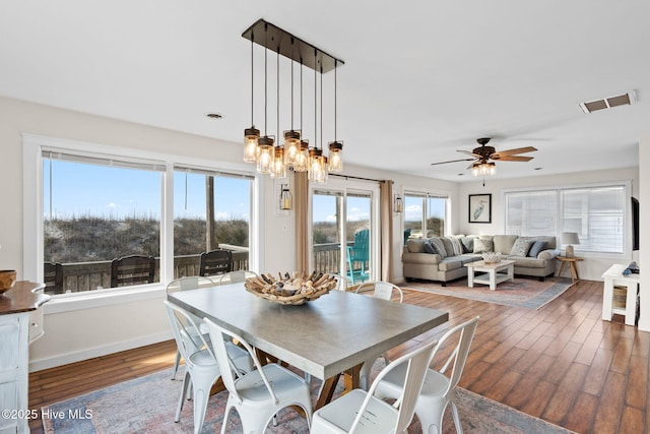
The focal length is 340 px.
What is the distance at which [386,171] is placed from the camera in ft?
23.4

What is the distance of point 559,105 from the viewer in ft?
10.3

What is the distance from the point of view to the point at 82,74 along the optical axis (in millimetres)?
2502

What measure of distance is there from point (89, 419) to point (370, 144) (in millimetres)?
4085

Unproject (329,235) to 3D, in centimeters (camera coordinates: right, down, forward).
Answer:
(8, 33, 618)

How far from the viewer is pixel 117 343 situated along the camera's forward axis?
11.5 feet

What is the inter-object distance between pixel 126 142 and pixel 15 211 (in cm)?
114

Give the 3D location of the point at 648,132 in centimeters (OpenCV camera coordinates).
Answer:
(387, -101, 406)

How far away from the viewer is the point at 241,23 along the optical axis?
1874 mm

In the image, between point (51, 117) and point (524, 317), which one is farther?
point (524, 317)

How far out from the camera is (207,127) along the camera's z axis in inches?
151

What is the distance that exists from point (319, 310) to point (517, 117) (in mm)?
2908

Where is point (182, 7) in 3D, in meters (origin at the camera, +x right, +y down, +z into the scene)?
(-0.73, -1.06, 1.72)

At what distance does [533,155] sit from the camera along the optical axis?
5473mm

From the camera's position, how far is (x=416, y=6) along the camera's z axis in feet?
5.63

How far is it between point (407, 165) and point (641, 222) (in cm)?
342

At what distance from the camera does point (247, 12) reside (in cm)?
177

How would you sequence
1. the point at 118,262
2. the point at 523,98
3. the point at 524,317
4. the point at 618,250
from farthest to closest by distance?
1. the point at 618,250
2. the point at 524,317
3. the point at 118,262
4. the point at 523,98

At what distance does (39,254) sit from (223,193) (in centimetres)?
201

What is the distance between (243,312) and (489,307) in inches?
172

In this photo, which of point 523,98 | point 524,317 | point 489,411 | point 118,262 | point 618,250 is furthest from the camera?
point 618,250

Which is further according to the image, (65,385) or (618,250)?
(618,250)
